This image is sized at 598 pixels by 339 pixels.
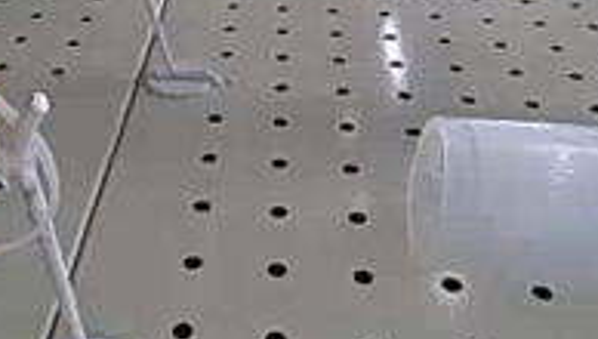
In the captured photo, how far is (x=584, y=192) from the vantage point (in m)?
0.12

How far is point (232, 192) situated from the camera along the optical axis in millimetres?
259

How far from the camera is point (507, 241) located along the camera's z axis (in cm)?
12.3

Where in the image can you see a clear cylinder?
(593,211)

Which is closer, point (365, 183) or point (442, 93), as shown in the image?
point (365, 183)

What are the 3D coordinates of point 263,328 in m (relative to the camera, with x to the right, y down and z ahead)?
(-0.012, 0.049, 0.212)

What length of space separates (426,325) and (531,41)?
215 millimetres

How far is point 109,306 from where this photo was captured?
0.21 metres

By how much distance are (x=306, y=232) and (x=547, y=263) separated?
129 mm

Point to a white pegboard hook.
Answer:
(60, 278)

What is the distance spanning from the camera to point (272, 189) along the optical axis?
10.35 inches

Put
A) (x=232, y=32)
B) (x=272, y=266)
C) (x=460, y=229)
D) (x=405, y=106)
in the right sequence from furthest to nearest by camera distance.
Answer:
(x=232, y=32), (x=405, y=106), (x=272, y=266), (x=460, y=229)

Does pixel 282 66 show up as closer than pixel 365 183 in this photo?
No

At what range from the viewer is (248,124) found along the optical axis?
0.966 ft

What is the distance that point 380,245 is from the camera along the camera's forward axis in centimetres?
24.6

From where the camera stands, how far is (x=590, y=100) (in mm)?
337

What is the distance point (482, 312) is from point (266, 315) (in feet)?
0.22

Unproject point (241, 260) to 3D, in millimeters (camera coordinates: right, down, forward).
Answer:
(-20, 31, 232)

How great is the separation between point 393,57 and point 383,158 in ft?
0.29
